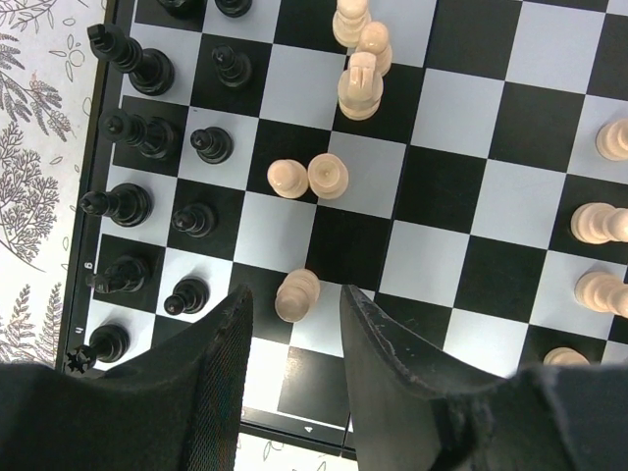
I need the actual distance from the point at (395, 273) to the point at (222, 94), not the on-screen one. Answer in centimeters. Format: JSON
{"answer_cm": 10.7}

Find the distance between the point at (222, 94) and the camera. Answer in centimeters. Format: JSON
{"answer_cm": 18.2}

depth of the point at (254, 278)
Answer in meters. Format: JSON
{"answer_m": 0.187}

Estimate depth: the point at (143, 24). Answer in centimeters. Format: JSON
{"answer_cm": 18.3}

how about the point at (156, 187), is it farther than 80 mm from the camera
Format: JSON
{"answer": true}

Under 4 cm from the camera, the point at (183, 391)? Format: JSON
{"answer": false}

